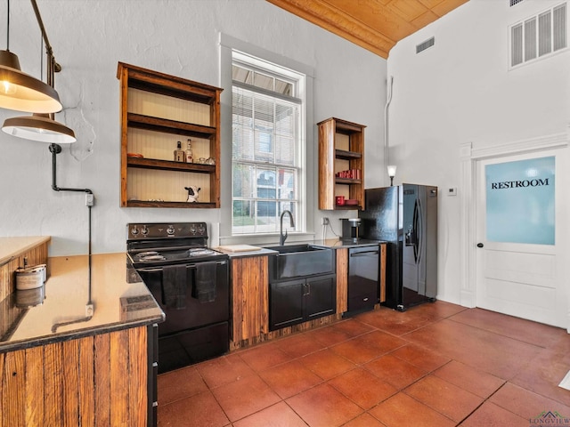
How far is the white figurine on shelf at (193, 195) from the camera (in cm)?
312.9
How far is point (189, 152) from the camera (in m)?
3.064
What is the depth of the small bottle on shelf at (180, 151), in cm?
303.9
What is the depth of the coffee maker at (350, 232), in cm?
428.1
